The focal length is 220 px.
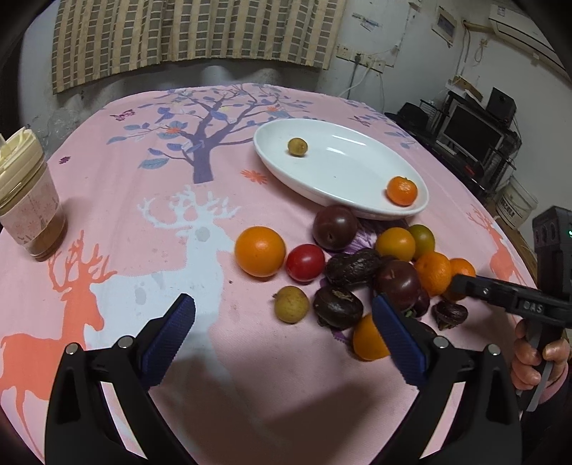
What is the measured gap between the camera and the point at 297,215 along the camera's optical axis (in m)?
0.220

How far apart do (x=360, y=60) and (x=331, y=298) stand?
135.9 centimetres

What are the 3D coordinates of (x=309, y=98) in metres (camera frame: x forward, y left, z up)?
(0.585, -0.081, 0.423)

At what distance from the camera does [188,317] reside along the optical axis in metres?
0.100

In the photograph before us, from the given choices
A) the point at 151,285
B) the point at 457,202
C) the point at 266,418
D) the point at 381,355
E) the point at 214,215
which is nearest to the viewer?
the point at 266,418

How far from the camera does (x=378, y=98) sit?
3.632 feet

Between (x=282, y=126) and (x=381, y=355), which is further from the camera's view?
(x=282, y=126)

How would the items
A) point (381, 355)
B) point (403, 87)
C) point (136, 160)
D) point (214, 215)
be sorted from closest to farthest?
point (381, 355) → point (214, 215) → point (136, 160) → point (403, 87)

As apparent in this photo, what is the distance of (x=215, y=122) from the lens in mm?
355

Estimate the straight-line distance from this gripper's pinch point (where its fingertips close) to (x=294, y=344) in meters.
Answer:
0.040

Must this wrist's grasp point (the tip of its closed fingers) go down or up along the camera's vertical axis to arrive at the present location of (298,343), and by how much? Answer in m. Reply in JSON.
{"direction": "down", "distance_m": 0.039}

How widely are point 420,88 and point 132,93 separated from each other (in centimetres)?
174.5

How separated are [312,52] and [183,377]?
116.7cm

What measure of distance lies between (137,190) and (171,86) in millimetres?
956

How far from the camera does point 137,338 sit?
0.067 meters

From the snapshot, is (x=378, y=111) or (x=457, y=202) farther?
(x=378, y=111)

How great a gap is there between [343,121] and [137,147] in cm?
46.7

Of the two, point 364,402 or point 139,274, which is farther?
point 139,274

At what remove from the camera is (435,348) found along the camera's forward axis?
5.9 cm

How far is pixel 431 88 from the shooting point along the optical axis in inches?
40.61

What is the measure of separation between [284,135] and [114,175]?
261mm

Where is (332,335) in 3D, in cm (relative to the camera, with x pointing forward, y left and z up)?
(14.6, -3.6, -7.2)

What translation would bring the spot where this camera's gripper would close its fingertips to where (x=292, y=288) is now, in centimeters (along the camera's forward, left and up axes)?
(1.6, -0.7, -0.1)

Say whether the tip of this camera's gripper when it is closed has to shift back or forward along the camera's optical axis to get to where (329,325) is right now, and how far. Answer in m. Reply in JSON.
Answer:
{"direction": "forward", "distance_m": 0.020}

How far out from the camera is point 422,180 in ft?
0.918

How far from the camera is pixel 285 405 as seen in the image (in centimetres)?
10.7

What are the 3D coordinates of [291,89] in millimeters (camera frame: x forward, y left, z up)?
(597, -28, 468)
